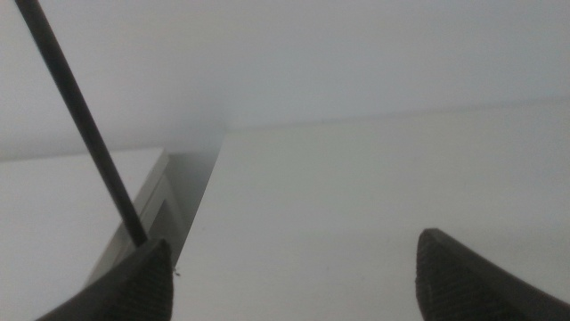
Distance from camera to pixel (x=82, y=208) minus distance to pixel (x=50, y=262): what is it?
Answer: 8.5 cm
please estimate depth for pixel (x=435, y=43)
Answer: 58.3 cm
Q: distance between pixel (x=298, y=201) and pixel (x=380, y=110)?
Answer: 23.4 cm
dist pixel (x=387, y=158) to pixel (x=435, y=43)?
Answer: 18.6 cm
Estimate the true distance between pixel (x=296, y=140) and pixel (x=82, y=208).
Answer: 31.9 cm
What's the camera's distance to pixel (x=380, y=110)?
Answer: 64.3 cm
